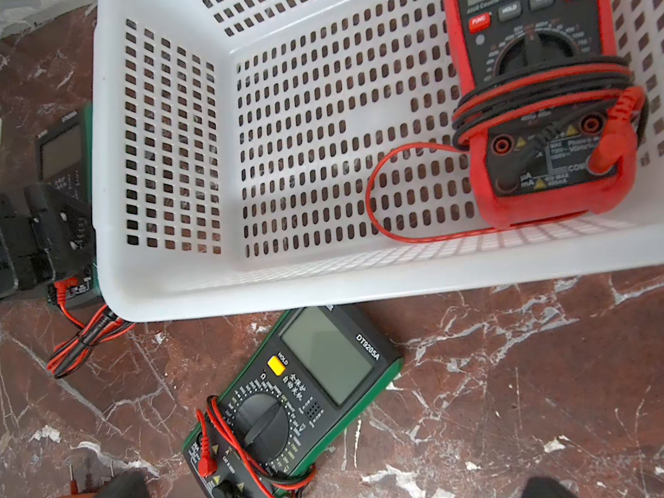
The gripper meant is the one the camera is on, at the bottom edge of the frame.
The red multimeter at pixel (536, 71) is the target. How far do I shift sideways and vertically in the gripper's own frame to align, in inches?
Right 3.9 inches, up 3.2 inches
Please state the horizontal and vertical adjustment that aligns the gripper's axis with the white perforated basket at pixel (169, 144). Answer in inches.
Left 5.1 inches, up 1.1 inches
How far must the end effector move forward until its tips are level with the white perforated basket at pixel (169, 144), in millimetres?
258 millimetres
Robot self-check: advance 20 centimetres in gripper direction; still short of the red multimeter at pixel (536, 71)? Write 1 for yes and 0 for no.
0
